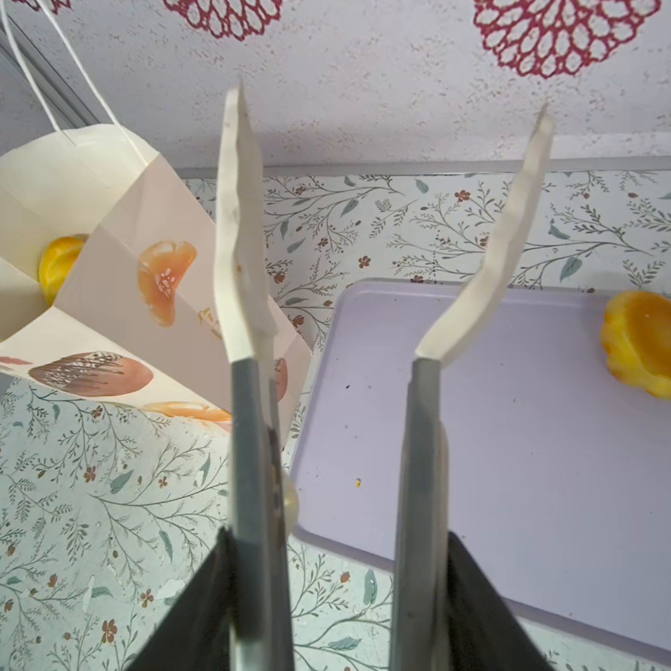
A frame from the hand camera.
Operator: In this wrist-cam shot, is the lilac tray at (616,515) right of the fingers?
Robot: Yes.
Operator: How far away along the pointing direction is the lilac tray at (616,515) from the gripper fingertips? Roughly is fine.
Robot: 15 centimetres.
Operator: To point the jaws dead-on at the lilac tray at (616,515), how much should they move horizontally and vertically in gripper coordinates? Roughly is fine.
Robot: Right: 22 centimetres; down: 18 centimetres.
